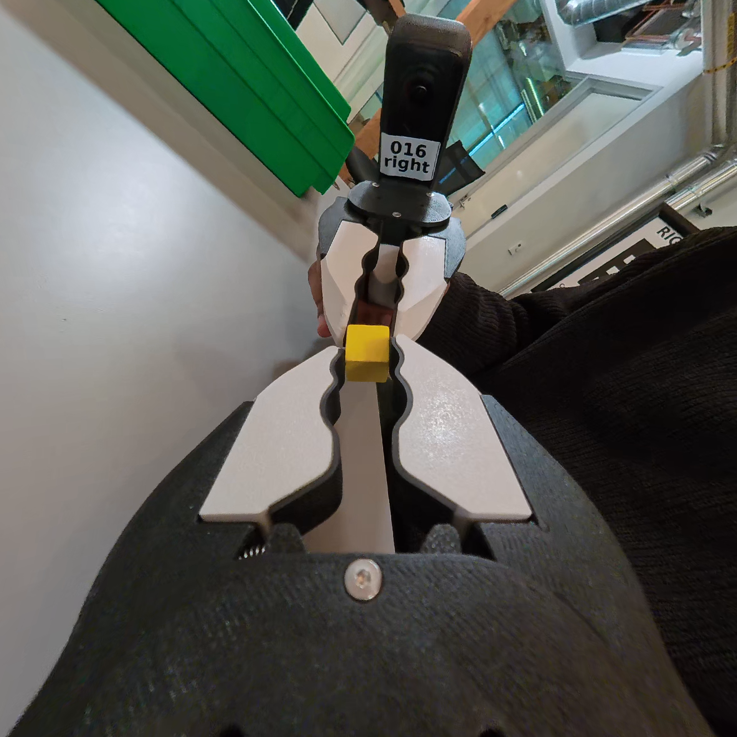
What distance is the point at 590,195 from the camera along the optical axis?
2.674 metres

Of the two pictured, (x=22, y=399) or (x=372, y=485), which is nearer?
(x=22, y=399)

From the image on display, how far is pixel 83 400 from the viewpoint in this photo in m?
0.124

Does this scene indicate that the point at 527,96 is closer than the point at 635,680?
No

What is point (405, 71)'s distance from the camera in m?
0.166

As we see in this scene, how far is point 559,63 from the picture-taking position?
3350 millimetres

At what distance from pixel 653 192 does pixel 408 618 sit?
11.715 ft

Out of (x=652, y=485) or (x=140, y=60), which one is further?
(x=140, y=60)

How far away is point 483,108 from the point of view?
4614 millimetres

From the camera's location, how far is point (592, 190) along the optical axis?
264.7cm

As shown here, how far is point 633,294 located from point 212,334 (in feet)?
1.228

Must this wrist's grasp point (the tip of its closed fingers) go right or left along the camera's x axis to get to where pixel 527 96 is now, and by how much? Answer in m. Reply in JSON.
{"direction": "right", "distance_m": 2.203}

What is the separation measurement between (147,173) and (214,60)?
0.190m

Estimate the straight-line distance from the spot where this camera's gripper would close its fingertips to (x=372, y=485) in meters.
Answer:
0.130

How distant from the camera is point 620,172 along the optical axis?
2.556 meters

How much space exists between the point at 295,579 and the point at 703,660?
0.280 metres

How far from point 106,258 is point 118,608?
177 mm

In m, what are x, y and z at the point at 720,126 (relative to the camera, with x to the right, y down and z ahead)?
(2.438, -1.675, 2.140)

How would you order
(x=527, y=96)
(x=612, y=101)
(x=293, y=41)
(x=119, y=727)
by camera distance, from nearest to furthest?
1. (x=119, y=727)
2. (x=293, y=41)
3. (x=612, y=101)
4. (x=527, y=96)

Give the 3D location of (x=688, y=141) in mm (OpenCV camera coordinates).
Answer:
(2501, -1772, 2417)

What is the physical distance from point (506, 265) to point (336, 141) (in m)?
3.178

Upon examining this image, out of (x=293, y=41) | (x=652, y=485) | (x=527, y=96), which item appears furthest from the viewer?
(x=527, y=96)

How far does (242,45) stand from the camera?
29.8 centimetres

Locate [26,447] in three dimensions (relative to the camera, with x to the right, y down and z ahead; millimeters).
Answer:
(-117, 27, 106)

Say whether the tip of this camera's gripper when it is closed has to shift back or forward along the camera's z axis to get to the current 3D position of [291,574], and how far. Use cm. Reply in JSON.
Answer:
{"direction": "back", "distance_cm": 9.4}

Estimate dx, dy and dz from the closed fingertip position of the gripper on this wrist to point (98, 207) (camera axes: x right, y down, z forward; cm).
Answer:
(-15.1, -8.1, 3.1)

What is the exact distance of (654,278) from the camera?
0.951ft
